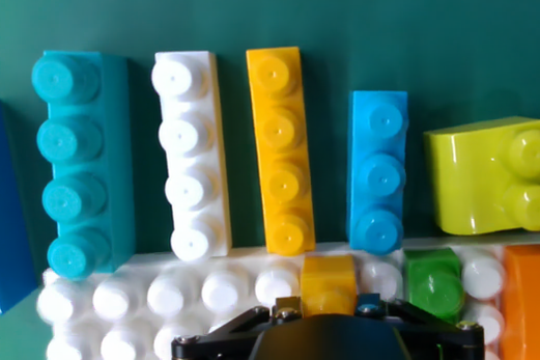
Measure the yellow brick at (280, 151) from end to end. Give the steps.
Real span ≈ 12.2 cm
Opposite edges: (272, 49), (290, 256)
Span in pixels = √((290 - 272)² + (256 - 49)²) = 208 px
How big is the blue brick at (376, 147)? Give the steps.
Real span ≈ 9.1 cm
Opposite edges: (373, 253), (379, 91)
Span in pixels = √((379 - 373)² + (253 - 91)²) = 162 px
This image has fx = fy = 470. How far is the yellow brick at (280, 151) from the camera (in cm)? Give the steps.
Depth = focal length × real span / span in pixels = 470 × 12.2 / 208 = 27.6 cm
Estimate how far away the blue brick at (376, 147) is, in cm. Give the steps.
Depth = focal length × real span / span in pixels = 470 × 9.1 / 162 = 26.4 cm
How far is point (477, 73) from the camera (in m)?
0.306
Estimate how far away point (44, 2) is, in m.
0.288
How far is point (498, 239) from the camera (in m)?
0.310
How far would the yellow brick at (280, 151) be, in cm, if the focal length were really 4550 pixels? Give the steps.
Depth = focal length × real span / span in pixels = 4550 × 12.2 / 208 = 266.9 cm
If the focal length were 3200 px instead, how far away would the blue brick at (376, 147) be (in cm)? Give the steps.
Depth = focal length × real span / span in pixels = 3200 × 9.1 / 162 = 179.8 cm
